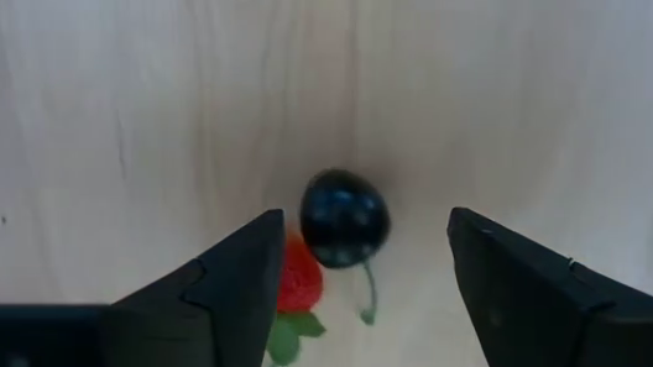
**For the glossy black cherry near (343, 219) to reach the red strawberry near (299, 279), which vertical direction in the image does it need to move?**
down

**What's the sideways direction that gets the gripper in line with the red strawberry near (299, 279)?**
left

